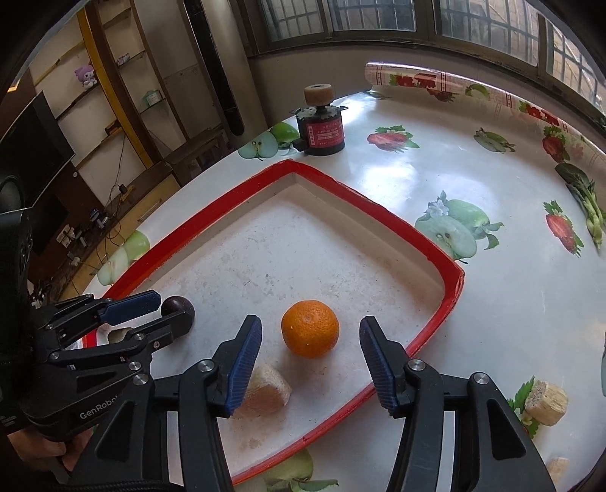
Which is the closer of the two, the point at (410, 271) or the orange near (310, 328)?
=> The orange near (310, 328), I think.
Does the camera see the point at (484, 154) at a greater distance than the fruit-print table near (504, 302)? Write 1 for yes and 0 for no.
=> 1
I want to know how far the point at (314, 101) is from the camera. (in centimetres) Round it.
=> 23 centimetres.
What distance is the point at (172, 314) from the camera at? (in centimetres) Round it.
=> I'd say 14 centimetres.
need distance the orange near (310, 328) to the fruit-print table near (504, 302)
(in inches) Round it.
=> Just about 6 inches.
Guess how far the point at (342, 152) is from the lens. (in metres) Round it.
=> 0.28 metres or so.
